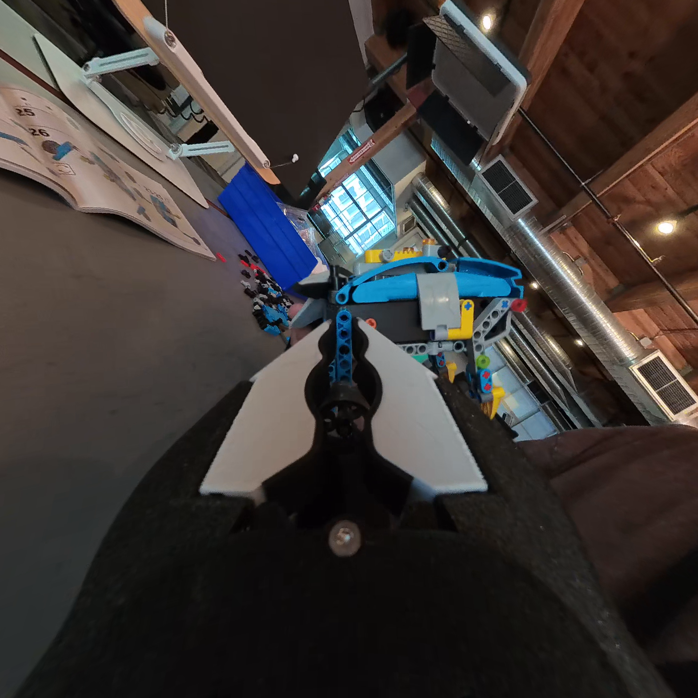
From the lens, the blue bin @ (264, 227) is about 63.1 cm away.
The distance from the camera to the blue holed beam @ (343, 351) comes out to 14.4 cm.
Comparing the open instruction booklet @ (94, 177) and pixel (244, 413), the smaller distance from the camera belongs to pixel (244, 413).
Between pixel (353, 461) and pixel (33, 544), the one more in the foreground is pixel (33, 544).
The black wheel @ (341, 409) sits 13.7 cm from the camera.
From the lens, pixel (160, 535) is about 5.5 cm away.
Comparing pixel (364, 152) and pixel (646, 363), the more distant object is pixel (364, 152).
